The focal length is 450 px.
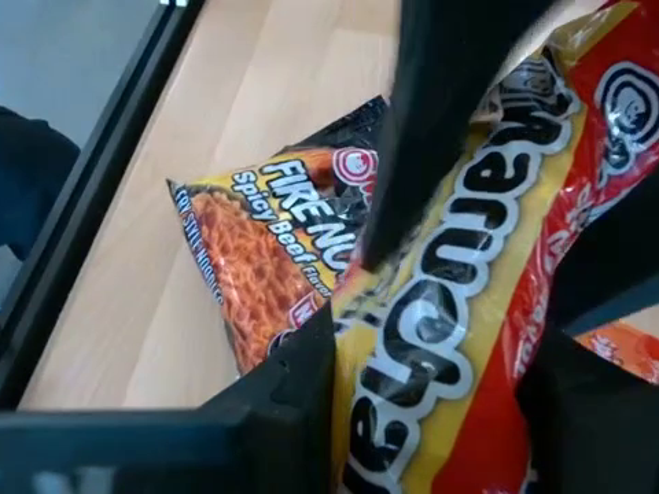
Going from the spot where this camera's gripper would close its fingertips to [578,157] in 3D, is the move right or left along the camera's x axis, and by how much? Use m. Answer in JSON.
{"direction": "right", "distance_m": 0.028}

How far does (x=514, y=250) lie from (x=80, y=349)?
198 mm

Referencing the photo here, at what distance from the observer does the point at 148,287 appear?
0.213 metres

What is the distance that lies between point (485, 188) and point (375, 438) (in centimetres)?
4.5

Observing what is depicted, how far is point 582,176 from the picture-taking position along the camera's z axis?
0.252 feet

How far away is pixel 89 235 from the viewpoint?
227 millimetres

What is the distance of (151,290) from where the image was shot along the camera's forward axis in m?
0.213

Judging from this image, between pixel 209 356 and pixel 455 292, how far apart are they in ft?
0.503

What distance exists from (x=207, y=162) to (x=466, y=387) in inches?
7.98

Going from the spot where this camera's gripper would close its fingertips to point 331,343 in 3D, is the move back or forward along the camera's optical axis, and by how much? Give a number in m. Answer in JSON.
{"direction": "back", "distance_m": 0.027}

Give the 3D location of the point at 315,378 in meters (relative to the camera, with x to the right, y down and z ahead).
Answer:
(-0.002, 0.020, 0.068)

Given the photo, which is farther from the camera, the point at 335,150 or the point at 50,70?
the point at 50,70

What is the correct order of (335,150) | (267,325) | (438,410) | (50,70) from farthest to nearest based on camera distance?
(50,70) > (335,150) > (267,325) > (438,410)

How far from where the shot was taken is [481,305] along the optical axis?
70 mm

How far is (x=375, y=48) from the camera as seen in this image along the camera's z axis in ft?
0.852

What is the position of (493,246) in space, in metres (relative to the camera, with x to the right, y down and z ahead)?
(0.027, 0.000, 0.073)

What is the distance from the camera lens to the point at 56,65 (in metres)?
1.130

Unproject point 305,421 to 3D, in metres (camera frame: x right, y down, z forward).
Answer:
(-0.003, 0.024, 0.062)

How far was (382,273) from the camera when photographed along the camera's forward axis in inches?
3.32

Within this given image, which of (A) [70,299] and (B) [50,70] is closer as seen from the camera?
(A) [70,299]

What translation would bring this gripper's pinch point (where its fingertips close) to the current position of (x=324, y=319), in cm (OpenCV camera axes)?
(-1.7, -0.4, -1.7)

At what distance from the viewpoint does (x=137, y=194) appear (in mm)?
233

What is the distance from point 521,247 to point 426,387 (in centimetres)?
2.8

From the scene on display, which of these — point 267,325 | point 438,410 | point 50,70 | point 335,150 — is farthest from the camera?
point 50,70

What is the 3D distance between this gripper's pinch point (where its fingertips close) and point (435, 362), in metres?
0.041

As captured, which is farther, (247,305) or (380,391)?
(247,305)
